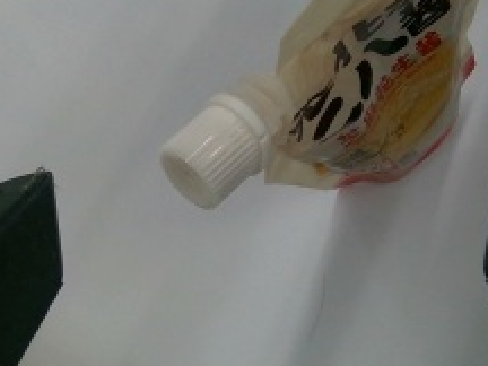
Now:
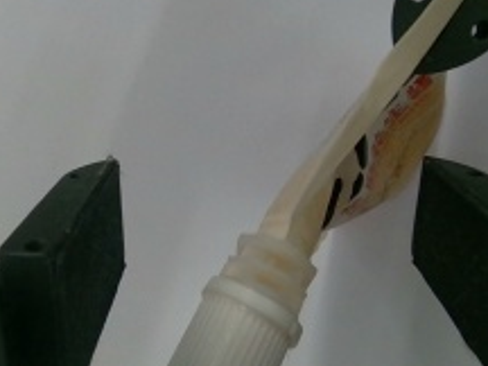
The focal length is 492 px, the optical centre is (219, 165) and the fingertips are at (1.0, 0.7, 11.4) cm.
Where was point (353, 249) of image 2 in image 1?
[360, 222]
